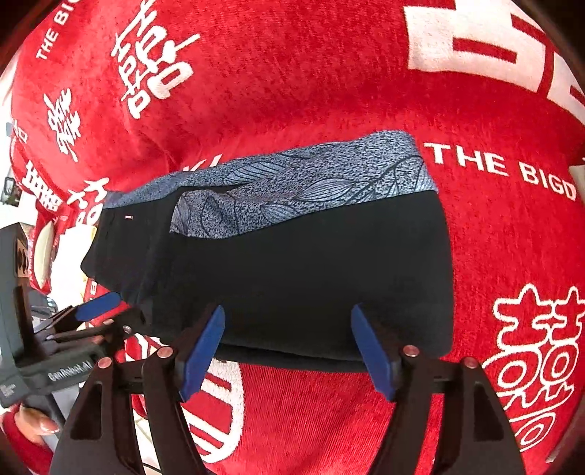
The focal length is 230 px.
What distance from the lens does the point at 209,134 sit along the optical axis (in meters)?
0.273

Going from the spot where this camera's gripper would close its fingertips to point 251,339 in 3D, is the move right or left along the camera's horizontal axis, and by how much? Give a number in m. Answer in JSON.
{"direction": "left", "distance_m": 0.026}

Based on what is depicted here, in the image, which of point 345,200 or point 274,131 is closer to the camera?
point 345,200

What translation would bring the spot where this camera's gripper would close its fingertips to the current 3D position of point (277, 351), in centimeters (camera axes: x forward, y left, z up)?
(1.0, 0.9, -3.2)

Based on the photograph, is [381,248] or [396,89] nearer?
[381,248]

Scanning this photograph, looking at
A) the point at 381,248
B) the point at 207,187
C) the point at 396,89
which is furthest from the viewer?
the point at 207,187

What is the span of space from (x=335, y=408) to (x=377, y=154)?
0.191 metres

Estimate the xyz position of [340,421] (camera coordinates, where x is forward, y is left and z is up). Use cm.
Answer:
(13.3, -4.0, -13.4)

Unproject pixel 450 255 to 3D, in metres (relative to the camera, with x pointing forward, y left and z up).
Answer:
(0.114, -0.101, -0.004)

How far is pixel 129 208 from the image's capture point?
321 mm

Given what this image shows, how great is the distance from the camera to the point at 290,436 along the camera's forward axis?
143mm

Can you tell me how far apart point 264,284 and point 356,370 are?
8.3 centimetres

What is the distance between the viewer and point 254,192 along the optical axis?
0.175m

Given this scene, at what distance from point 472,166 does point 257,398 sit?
0.942 ft

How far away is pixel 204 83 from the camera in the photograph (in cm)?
17.9

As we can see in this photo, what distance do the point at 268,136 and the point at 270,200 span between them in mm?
136

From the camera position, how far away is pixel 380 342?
0.079 metres

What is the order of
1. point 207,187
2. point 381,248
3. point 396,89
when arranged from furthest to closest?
point 207,187 > point 396,89 > point 381,248

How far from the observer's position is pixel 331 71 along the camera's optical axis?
15.6 cm

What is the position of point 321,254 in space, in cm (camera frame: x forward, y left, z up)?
(14.1, -2.1, -0.4)

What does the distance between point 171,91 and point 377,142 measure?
232mm

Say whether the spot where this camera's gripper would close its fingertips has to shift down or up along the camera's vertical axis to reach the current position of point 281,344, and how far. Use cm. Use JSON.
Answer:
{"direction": "down", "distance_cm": 2.4}

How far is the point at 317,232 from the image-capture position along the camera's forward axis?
0.146 meters

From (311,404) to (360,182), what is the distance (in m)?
0.170

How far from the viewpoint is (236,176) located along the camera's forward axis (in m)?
0.214

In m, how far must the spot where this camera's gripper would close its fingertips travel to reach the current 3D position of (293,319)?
0.010

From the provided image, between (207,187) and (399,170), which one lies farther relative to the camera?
(207,187)
